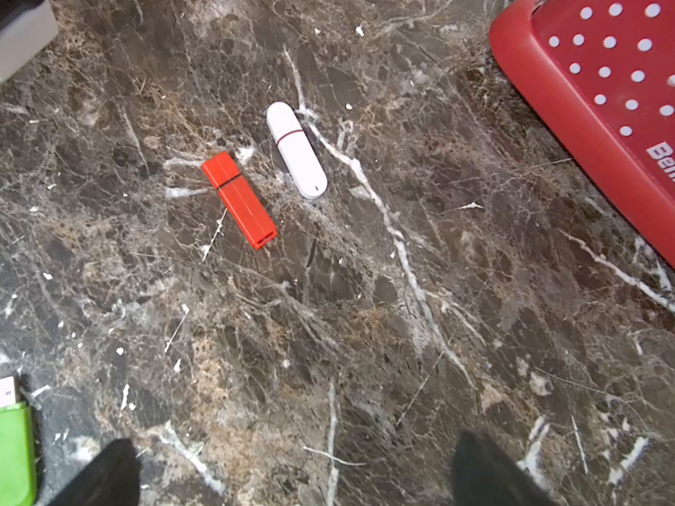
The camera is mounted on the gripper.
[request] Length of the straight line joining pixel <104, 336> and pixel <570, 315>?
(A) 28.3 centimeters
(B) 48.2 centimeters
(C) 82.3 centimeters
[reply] (A) 28.3 centimeters
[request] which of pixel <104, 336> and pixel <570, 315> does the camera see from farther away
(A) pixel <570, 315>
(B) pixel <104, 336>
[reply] (A) pixel <570, 315>
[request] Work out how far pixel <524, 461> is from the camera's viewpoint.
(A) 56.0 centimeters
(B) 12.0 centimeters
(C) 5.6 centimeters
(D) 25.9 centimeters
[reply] (D) 25.9 centimeters
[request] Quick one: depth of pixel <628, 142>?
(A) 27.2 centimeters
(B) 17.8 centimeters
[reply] (A) 27.2 centimeters
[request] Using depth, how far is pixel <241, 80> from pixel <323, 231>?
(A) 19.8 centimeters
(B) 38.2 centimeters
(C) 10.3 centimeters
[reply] (C) 10.3 centimeters
